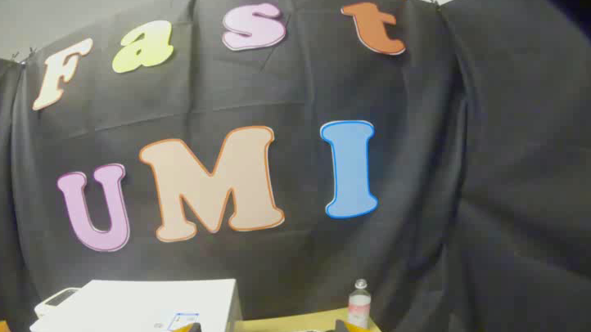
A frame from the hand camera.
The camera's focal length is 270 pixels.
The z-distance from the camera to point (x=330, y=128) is 27 inches.
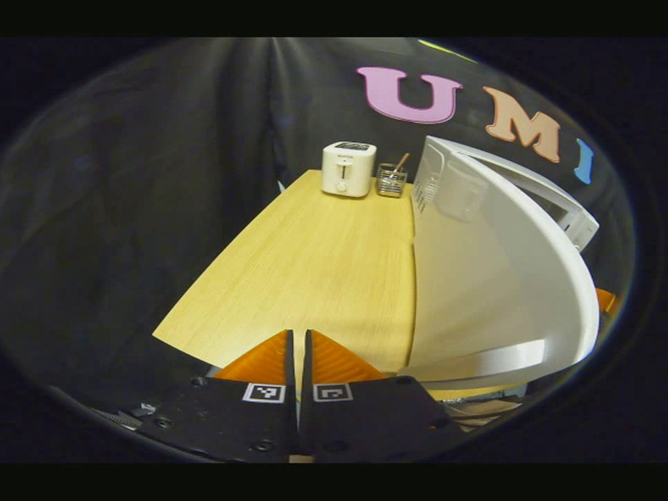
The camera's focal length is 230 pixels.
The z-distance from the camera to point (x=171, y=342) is 9 inches.
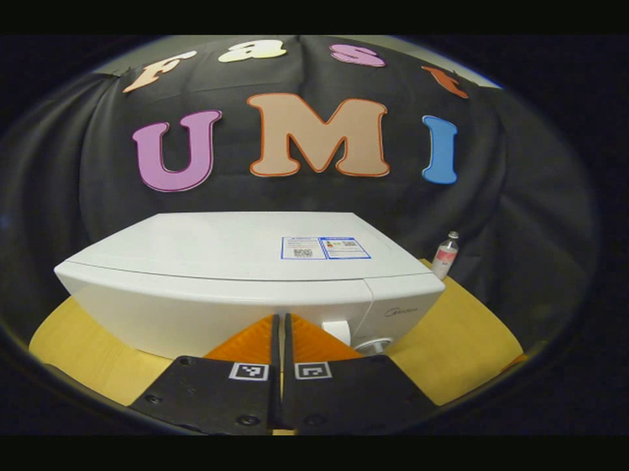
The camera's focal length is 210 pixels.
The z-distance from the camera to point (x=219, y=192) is 20 inches.
